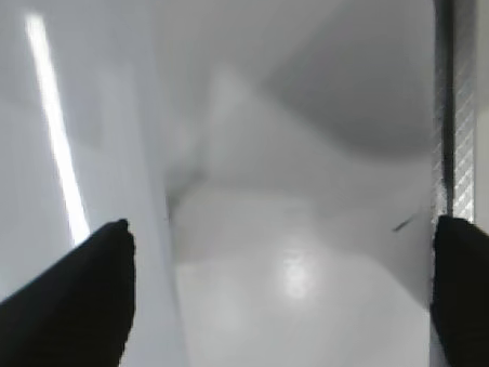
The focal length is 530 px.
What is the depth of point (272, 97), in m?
0.114
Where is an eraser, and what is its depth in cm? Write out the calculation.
Pixel: (294, 172)
Edges: (167, 183), (432, 183)
Apparent size = 432 - 167 = 265 px
Physical size ~ 5.9 cm
Distance = focal length * physical size / apparent size = 530 * 5.9 / 265 = 11.8 cm
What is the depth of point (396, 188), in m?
0.115
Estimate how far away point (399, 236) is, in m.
0.118
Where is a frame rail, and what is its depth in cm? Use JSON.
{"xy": [452, 63], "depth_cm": 14.1}
